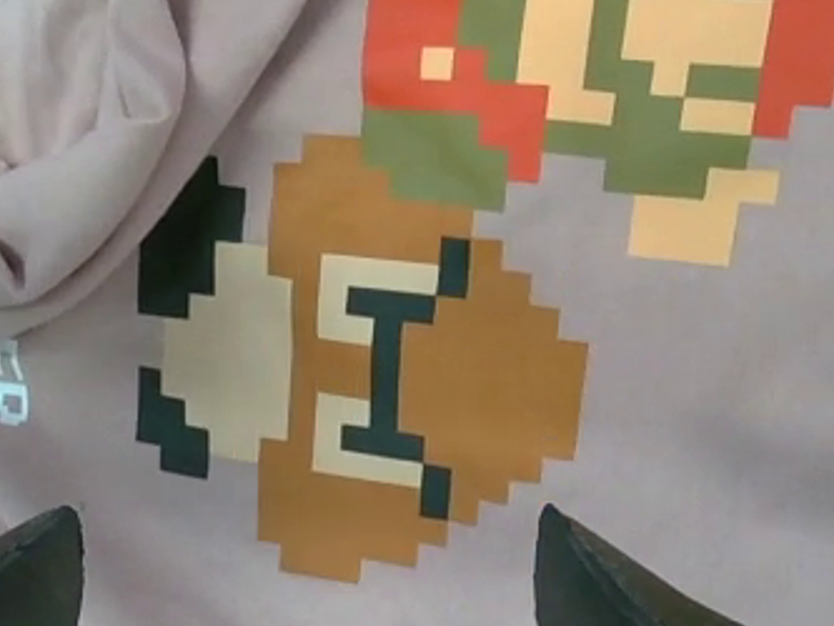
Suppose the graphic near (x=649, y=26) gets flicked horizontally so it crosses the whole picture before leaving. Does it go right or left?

Left.

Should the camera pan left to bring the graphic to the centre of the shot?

No.

